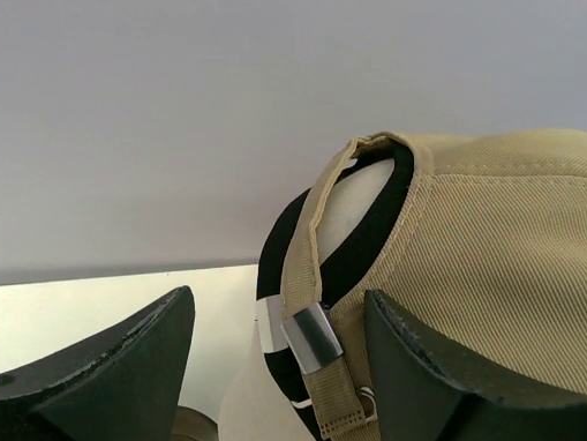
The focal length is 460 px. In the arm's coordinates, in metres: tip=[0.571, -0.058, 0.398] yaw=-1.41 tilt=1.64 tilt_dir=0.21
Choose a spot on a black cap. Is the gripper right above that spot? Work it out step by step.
Black cap: at (373, 233)
Where the gripper would land: (265, 309)
Error right in the picture ≈ 0.018 m
Error up in the picture ≈ 0.015 m
Picture right, in the arm's axes = (cos(yaw), sin(yaw)) = (cos(-1.41), sin(-1.41)) = (0.160, -0.987)
Picture up, in the arm's axes = (-sin(yaw), cos(yaw)) = (0.987, 0.160)
Move = error right × picture right + error up × picture up = 0.018 × (0.160, -0.987) + 0.015 × (0.987, 0.160) = (0.018, -0.015) m
Target = tip + move = (0.571, -0.058) + (0.018, -0.015) = (0.589, -0.073) m
Distance to move = √(0.018² + (-0.015)²) = 0.023 m
Lined up (within 0.02 m)? 0.023 ≥ 0.02, so no
